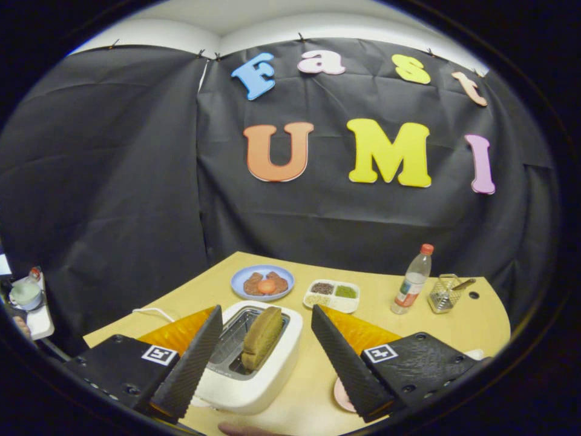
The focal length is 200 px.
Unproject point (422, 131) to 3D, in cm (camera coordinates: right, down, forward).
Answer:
(58.7, -42.9, 61.4)

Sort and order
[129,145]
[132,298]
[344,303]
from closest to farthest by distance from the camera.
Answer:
[344,303]
[129,145]
[132,298]

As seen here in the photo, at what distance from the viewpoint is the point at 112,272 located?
52.3 centimetres

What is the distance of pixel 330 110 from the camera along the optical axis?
721mm

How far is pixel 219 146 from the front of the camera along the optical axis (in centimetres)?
83.8

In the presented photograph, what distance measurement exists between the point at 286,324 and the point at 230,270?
49.6 cm

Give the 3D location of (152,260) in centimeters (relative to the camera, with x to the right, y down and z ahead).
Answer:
(-62.7, 22.1, 71.1)

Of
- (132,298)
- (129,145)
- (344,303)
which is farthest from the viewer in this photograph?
(132,298)

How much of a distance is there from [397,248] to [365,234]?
0.551ft

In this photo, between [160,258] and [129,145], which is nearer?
[129,145]

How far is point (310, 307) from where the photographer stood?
49.0 centimetres

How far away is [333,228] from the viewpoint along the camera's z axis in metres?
0.821

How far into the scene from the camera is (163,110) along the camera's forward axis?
2.073 ft

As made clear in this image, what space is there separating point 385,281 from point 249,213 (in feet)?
2.221

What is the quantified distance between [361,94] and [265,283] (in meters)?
0.962

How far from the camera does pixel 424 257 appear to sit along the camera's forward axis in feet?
1.254

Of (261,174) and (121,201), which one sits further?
(261,174)

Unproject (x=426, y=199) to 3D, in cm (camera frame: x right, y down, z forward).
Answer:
(59.0, -9.3, 67.9)

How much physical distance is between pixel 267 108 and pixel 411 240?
0.948 meters

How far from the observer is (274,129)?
803 mm

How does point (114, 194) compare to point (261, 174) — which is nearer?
point (114, 194)

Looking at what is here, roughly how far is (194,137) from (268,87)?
476 millimetres

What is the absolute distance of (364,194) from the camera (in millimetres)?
767
